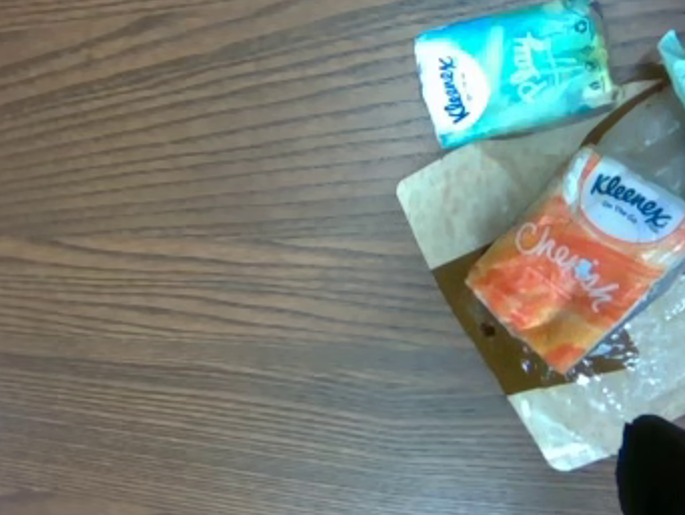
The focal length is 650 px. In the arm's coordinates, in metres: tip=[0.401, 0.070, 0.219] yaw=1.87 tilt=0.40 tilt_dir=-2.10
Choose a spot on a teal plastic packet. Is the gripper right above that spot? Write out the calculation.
Teal plastic packet: at (511, 67)
Where the gripper would land: (440, 223)
Offset right in the picture: about 0.028 m
Offset up in the picture: about 0.068 m
Picture right, in the arm's axes = (cos(yaw), sin(yaw)) = (cos(1.87), sin(1.87)) = (-0.295, 0.956)
Picture up, in the arm's axes = (-sin(yaw), cos(yaw)) = (-0.956, -0.295)
Move = offset right * picture right + offset up * picture up = 0.028 * (-0.295, 0.956) + 0.068 * (-0.956, -0.295) = (-0.073, 0.007) m
Target = tip + move = (0.401, 0.070) + (-0.073, 0.007) = (0.328, 0.077) m
Length of the move = sqrt((-0.073)^2 + 0.007^2) = 0.073 m
Lined up (within 0.02 m)? 0.073 >= 0.02, so no
